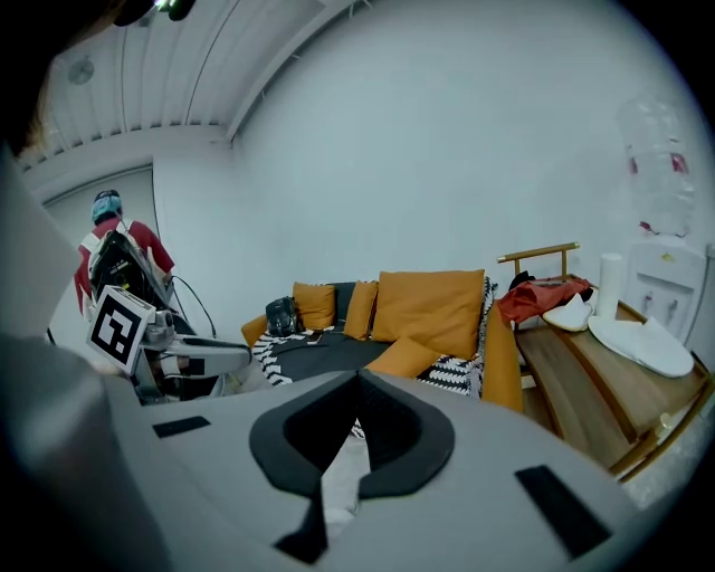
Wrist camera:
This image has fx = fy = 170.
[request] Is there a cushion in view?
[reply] Yep.
